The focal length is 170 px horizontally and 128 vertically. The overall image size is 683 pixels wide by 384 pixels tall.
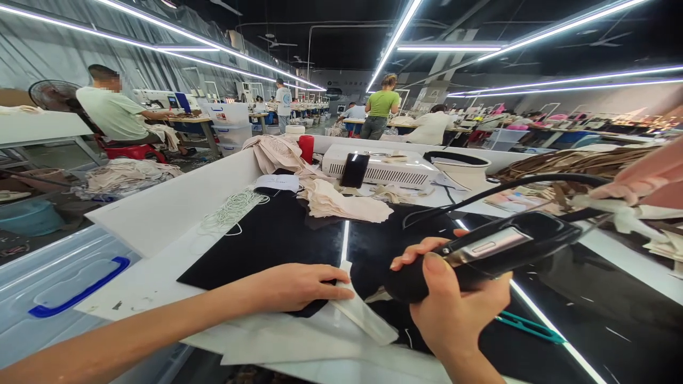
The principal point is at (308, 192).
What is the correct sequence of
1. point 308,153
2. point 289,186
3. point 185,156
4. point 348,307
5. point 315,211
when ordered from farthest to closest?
point 185,156
point 308,153
point 289,186
point 315,211
point 348,307

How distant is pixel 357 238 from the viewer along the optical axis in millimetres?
1051

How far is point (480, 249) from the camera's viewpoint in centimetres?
12.3

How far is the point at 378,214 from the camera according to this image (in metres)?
0.444

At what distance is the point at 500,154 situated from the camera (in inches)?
29.49

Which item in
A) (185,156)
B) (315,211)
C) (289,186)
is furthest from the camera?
(185,156)

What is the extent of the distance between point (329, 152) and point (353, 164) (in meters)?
0.132

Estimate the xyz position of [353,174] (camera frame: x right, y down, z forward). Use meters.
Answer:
(0.156, -0.083, 0.579)

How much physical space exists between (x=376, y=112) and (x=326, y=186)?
2.428 metres

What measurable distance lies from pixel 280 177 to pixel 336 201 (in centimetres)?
21.4

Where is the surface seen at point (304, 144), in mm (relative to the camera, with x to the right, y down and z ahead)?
(-17, -264, 689)

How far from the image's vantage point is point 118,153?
1.756 meters

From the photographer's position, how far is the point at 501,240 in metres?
0.117

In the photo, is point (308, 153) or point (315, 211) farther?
point (308, 153)

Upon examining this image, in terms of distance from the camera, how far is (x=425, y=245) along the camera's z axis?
170mm

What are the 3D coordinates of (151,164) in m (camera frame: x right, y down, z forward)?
(-1.256, -0.287, 1.319)

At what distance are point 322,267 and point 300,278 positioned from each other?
39 mm

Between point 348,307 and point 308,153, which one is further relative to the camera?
point 308,153

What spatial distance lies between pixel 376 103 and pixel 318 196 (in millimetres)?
2518

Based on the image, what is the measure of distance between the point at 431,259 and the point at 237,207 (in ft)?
1.414

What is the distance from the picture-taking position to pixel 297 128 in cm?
74.3

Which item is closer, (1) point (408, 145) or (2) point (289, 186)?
(2) point (289, 186)

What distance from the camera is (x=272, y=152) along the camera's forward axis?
56.1cm
